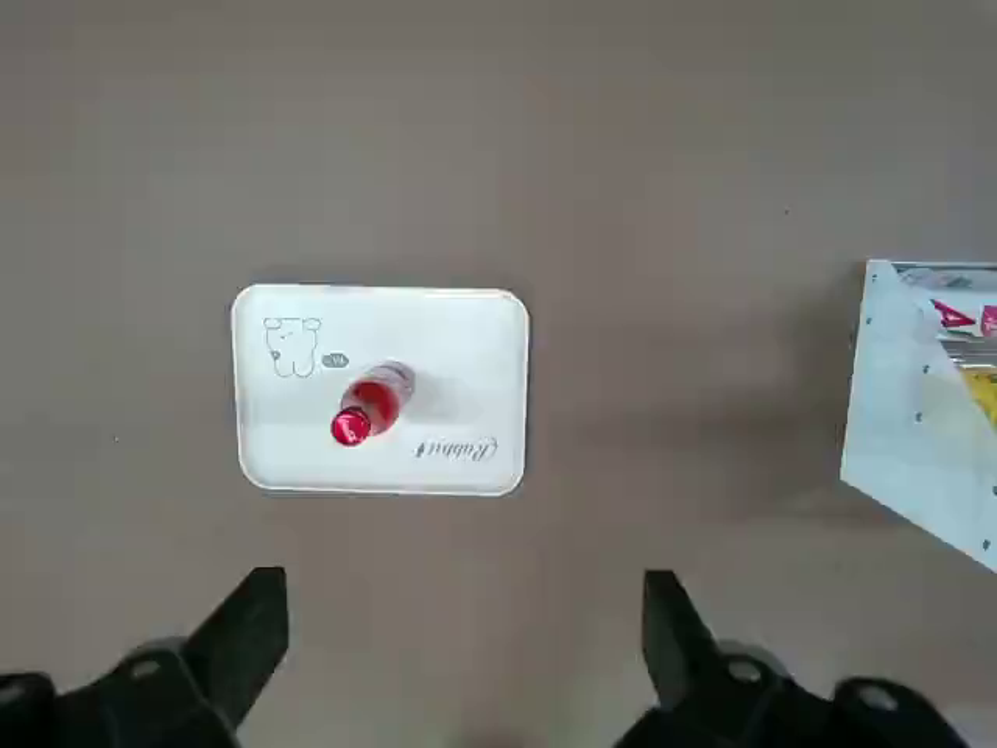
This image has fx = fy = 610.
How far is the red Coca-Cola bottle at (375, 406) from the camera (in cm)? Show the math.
Physical span ≈ 4.8 cm
Edge pixels: (352, 384), (392, 423)
Span in the image = sqrt((392 - 352)^2 + (423 - 384)^2) = 56 px
Depth = focal length * physical span / span in the image = 610 * 4.8 / 56 = 52.3 cm
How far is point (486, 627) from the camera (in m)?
0.692
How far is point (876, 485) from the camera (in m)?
0.598
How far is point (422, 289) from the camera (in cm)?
62.3
